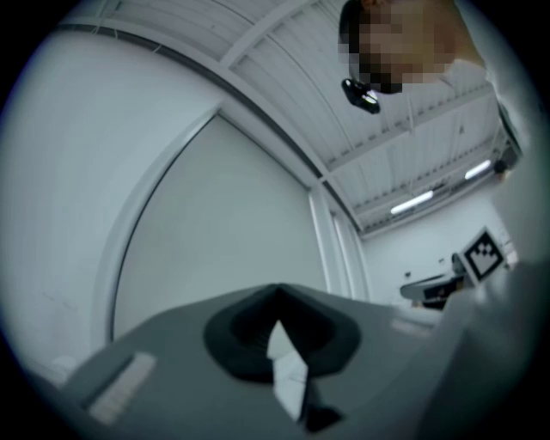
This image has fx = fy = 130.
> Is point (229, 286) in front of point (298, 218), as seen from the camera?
Yes.
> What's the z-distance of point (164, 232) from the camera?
0.40m.
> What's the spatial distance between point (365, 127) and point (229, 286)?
2.21m.
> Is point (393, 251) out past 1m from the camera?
Yes.
